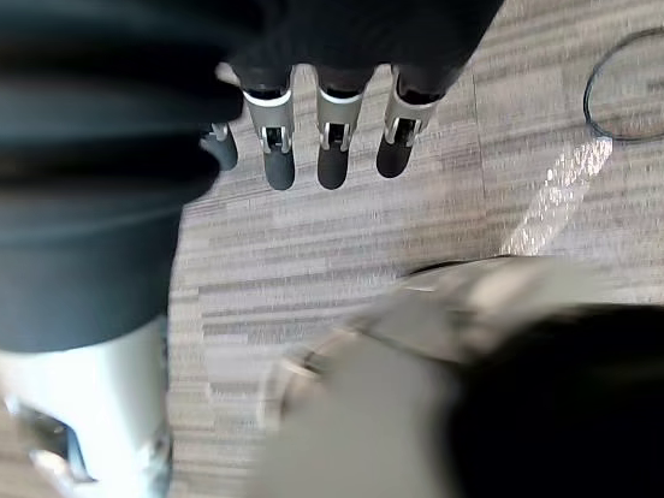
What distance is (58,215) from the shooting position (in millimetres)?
47

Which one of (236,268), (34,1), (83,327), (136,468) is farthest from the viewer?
(236,268)

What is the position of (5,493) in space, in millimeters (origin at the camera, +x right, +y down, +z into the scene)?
(-900, 674, 902)

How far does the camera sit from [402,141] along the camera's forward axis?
162 mm

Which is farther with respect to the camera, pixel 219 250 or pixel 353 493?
pixel 219 250

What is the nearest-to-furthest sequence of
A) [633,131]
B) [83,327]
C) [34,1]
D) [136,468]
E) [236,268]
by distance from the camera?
[34,1], [83,327], [136,468], [633,131], [236,268]

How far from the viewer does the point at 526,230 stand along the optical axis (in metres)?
0.558

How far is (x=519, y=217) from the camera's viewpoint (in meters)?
0.561

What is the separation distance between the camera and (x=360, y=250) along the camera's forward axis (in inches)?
24.55

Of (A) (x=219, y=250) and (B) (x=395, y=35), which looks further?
(A) (x=219, y=250)

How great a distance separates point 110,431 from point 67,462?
0.059 feet

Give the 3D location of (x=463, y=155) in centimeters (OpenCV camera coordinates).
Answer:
(20.4, -14.4, 58.7)

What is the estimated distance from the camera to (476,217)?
577mm

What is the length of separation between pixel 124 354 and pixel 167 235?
0.026 m

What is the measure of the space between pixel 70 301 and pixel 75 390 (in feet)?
0.077

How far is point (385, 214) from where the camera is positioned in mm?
613

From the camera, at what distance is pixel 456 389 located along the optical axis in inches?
5.59

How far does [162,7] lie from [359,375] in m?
0.142

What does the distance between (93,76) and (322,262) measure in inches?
23.65

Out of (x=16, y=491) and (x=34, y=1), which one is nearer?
(x=34, y=1)

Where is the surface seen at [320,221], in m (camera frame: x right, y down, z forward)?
(-0.021, -0.047, 0.642)

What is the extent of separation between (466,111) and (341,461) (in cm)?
58.5

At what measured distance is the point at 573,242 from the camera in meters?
0.543
